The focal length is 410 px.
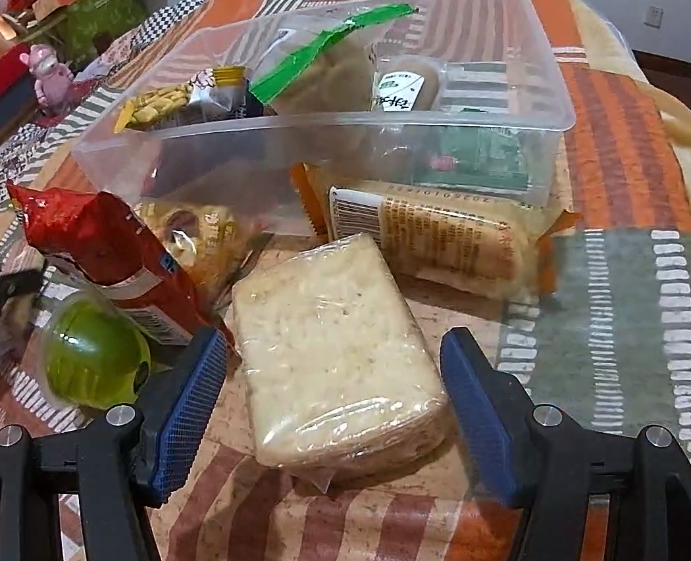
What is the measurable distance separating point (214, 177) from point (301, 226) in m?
0.05

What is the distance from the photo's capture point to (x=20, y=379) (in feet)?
0.64

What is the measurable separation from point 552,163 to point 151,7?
2.02 metres

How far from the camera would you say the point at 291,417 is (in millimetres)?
107

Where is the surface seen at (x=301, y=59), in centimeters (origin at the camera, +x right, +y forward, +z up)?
(-1.5, 12.1, 7.3)

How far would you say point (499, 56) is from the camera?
0.794 feet

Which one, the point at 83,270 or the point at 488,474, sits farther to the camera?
the point at 83,270

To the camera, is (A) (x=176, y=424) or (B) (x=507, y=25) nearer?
(A) (x=176, y=424)

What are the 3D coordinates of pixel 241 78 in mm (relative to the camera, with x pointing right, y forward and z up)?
(-50, 174, 96)

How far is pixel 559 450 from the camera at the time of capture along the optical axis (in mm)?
66

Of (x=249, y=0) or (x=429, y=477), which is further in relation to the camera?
(x=249, y=0)

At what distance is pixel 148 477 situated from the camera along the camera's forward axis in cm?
6.4

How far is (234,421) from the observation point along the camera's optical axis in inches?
5.90

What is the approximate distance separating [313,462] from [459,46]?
26.6 centimetres

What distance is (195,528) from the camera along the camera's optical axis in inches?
4.68

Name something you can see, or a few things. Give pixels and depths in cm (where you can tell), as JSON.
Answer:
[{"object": "orange-wrapped cracker pack", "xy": [442, 238], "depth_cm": 13.8}, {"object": "clear plastic bin", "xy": [330, 110]}, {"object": "red bag", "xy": [113, 248], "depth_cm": 11.2}, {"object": "green jelly cup", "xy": [93, 353], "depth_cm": 14.9}, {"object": "pink toy", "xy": [47, 70], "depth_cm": 79.0}]

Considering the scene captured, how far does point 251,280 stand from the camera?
140mm

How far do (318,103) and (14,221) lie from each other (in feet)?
1.49
